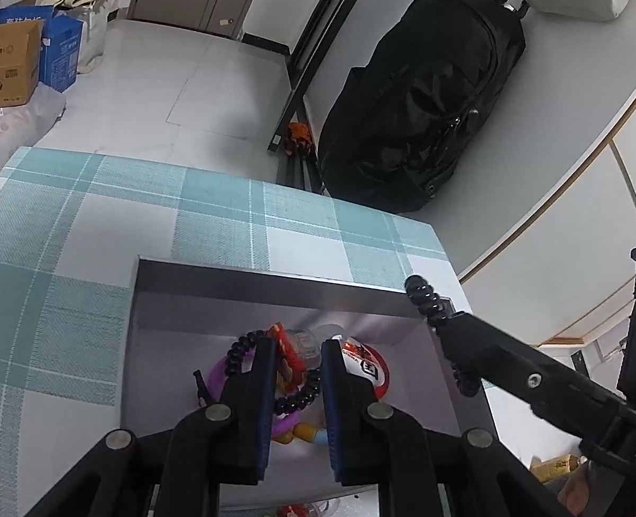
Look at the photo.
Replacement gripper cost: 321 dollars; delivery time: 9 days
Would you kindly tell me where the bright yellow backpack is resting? The backpack is actually black, and it is resting against the wall beyond the table.
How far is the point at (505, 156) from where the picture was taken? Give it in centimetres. Somewhere near 42.2 cm.
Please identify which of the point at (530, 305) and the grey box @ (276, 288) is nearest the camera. The grey box @ (276, 288) is closest.
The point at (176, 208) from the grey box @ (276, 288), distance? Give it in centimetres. About 12.3 cm, straight-line.
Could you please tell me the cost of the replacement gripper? The replacement gripper costs 321 dollars.
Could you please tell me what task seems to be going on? The gripper seems to be picking up or placing small items in an open box.
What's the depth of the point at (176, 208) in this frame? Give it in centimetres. It's roughly 22.5 cm from the lens.
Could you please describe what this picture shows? A black gripper reaches over an open box of small colourful items on a checked tablecloth, with a black backpack, some boxes and bags on the floor in the background.
